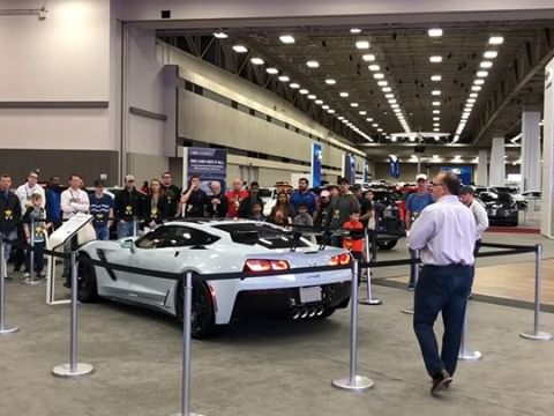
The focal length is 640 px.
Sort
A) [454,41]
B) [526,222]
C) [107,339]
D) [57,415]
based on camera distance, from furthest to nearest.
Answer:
[526,222], [454,41], [107,339], [57,415]

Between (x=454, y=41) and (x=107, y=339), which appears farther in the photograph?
(x=454, y=41)

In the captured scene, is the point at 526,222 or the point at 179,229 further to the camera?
the point at 526,222

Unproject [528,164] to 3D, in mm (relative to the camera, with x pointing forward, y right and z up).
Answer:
(36283, 14308, 2467)

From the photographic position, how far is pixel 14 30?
17.5m

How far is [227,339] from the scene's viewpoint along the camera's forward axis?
6.92m

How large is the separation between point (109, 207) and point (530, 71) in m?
18.9

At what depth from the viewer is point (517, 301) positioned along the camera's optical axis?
31.0 feet

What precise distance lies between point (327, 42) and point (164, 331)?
744 inches

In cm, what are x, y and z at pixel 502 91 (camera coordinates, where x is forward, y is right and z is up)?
(3440, 1218, 626)

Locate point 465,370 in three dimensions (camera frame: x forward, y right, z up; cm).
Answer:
(587, 173, -149)

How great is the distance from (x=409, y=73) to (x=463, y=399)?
26977 mm

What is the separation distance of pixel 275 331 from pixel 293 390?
83.7 inches

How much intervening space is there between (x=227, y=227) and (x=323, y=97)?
34678 mm

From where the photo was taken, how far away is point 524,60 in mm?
25600

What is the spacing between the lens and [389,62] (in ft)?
91.2

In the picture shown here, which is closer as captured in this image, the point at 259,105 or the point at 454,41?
the point at 454,41

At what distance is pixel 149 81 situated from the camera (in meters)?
19.6

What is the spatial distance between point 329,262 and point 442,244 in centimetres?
212

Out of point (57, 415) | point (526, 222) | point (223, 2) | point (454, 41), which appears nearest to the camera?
point (57, 415)

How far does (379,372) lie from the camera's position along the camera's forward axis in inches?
226

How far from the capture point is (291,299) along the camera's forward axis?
21.4ft

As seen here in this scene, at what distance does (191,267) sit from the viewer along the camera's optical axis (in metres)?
6.89
